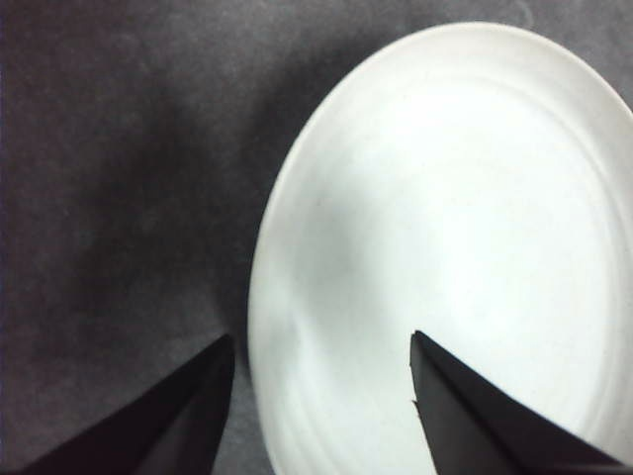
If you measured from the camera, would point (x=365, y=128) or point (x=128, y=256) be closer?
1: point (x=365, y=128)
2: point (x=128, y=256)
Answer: 2
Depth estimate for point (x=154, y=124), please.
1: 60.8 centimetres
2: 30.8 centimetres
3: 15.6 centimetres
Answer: 3
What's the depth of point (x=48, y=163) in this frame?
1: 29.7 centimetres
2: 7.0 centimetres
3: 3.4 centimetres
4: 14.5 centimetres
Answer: 4
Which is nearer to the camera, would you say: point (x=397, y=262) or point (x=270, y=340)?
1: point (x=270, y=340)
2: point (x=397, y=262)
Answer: 1
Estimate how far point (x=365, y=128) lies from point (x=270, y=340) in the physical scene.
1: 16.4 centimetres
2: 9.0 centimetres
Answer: 2
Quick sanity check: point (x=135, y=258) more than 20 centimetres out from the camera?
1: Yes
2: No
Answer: 2
